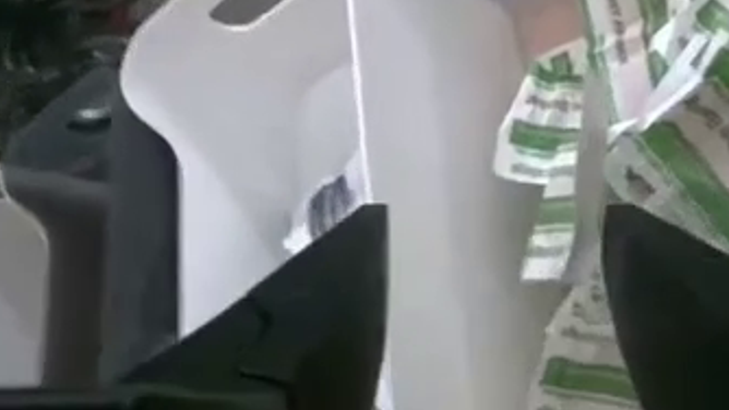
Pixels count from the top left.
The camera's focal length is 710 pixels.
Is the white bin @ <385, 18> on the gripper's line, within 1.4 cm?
nope
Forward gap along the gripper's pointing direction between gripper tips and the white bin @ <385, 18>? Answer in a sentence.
The forward distance from the fingertips along the approach axis to the white bin @ <385, 18> is 87 mm.
